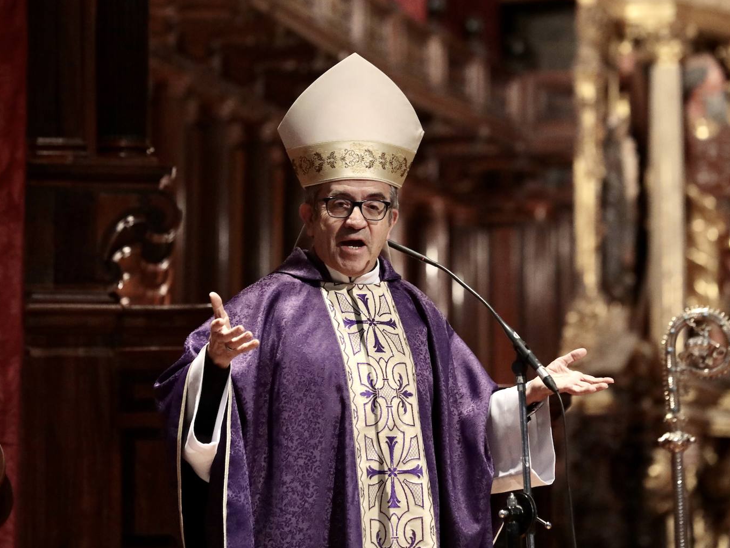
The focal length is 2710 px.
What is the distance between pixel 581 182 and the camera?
1967cm

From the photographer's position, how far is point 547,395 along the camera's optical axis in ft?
23.3

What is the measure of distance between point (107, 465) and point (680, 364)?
5.89 ft

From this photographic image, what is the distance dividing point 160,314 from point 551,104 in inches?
780

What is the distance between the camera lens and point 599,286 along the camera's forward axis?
19280 millimetres

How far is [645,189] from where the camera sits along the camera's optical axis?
19093 mm

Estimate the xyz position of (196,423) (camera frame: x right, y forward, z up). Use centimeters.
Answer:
(-40, 649, -36)

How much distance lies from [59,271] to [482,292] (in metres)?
20.6

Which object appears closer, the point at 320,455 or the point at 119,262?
the point at 320,455

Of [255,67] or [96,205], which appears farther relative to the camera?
[255,67]

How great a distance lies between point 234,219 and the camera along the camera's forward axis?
763 inches

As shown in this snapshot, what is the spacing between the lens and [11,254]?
27.3ft

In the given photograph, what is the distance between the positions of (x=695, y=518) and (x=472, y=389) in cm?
1038

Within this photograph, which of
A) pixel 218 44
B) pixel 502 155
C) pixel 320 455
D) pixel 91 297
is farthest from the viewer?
pixel 502 155

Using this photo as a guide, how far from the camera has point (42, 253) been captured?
8.36m

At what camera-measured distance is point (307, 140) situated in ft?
23.7

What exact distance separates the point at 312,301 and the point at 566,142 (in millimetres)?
20553

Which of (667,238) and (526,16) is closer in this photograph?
(667,238)

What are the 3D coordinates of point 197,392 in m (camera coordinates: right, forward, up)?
(-0.40, 6.41, -0.28)

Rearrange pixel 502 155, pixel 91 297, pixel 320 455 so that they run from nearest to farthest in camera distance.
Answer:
pixel 320 455 → pixel 91 297 → pixel 502 155

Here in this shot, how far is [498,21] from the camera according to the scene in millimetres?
30500

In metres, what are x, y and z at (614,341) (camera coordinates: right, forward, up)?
(1.71, 18.59, -0.46)

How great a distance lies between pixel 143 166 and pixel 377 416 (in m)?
1.83
